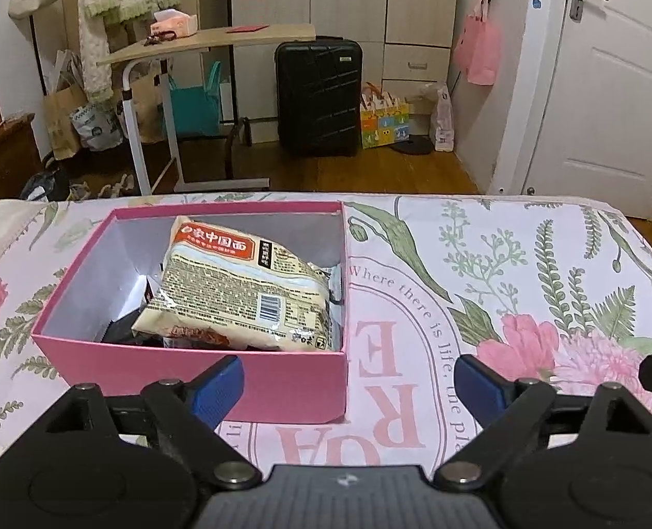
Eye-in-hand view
Is the pink box @ [287, 389] out past 26 inches from the camera? (yes/no)
no
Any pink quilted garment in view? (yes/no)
no
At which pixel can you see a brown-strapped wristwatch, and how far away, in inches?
no brown-strapped wristwatch visible
Locate a noodle pack with one point.
[240, 293]
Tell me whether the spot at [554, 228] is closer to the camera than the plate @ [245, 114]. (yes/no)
not in frame
